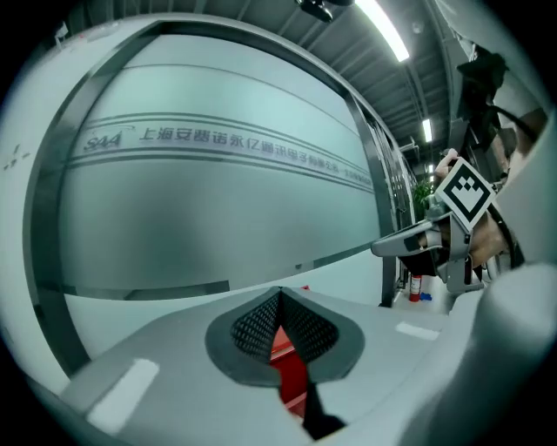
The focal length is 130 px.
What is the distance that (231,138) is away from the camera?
1.419 ft

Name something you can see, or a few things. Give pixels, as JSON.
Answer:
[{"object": "red box", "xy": [291, 375]}]

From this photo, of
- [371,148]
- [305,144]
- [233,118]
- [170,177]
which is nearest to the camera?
[170,177]

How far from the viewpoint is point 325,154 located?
0.697 metres

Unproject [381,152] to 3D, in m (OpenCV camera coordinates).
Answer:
(1.387, -0.936, 1.378)

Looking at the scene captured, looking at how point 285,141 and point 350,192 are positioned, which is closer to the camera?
point 285,141

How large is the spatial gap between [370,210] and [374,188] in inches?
10.67

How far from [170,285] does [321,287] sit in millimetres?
595

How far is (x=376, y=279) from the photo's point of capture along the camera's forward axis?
87.5cm

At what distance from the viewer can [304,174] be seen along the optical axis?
58.8 centimetres

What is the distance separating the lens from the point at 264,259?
449 millimetres

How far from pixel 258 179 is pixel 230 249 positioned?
0.888ft

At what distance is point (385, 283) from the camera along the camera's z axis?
92.8cm

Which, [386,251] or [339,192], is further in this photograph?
[339,192]

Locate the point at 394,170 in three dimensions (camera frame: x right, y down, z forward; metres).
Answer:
(1.626, -0.717, 1.415)

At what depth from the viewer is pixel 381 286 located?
0.931m

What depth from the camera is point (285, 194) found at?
0.522 m

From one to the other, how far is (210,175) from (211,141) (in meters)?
0.136
